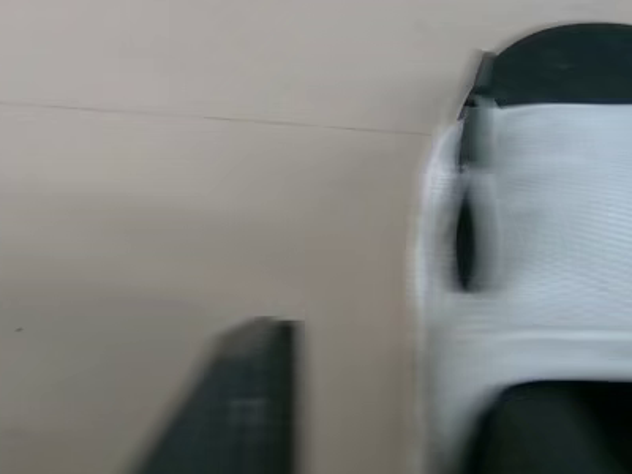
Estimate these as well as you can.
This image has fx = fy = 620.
* **the spot at (558, 307) depth from viewpoint:** 85 millimetres
* **the spot at (536, 327) distance from viewpoint:** 83 millimetres
* **the spot at (601, 244) camera distance:** 96 millimetres
* **the spot at (443, 165) vs the spot at (168, 458) farther:** The spot at (443, 165)
* **the spot at (236, 443) camera distance:** 62 millimetres
* **estimated 3D distance, the spot at (601, 244) to the spot at (582, 443):** 41 millimetres
* **depth to the spot at (582, 443):** 64 millimetres
* **est. distance the spot at (558, 307) to the spot at (168, 458):** 56 millimetres
